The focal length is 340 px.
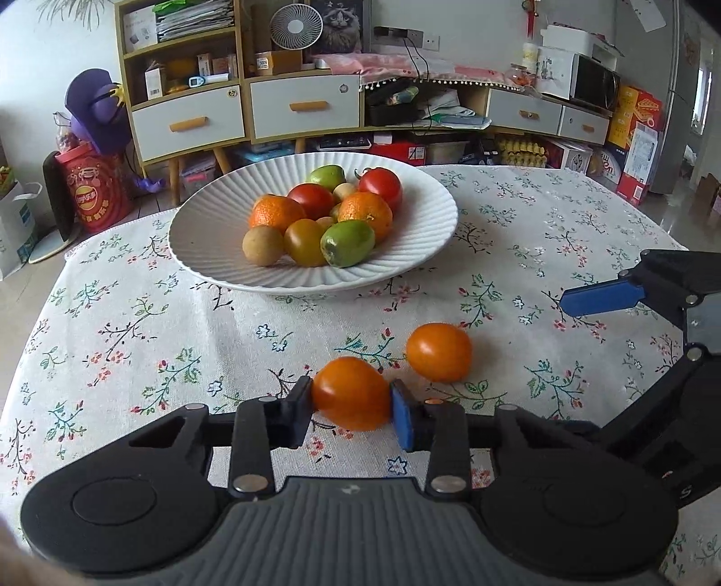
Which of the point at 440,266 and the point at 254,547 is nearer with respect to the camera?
the point at 254,547

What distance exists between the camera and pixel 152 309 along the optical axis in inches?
8.25

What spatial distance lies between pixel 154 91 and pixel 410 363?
1109 mm

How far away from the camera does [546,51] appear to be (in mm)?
1058

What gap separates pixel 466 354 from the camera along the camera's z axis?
15.7 cm

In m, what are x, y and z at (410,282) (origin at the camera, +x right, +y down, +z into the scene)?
(0.040, -0.017, 0.224)

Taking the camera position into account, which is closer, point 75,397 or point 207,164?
point 75,397

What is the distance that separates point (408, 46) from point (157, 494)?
1.503 m

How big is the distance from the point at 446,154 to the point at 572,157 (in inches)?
29.79

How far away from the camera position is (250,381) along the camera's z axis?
170mm

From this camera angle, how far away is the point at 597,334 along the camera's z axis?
0.189 m

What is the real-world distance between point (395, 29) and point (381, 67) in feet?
1.121

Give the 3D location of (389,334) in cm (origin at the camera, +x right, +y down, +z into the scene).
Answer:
(2.3, 1.5, 19.3)

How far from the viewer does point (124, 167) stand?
3.095 feet

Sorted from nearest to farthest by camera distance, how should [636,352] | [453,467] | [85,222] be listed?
[453,467], [636,352], [85,222]

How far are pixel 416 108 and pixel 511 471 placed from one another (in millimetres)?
1240

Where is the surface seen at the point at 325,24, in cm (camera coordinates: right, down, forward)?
(-9.3, -106.1, 91.8)

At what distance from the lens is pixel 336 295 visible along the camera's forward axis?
215mm

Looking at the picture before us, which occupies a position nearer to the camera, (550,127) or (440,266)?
(440,266)

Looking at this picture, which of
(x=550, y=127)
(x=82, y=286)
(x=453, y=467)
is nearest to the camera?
(x=453, y=467)

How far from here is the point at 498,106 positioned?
1.071 m

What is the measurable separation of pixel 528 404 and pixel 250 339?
0.160 m

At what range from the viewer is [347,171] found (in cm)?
29.4
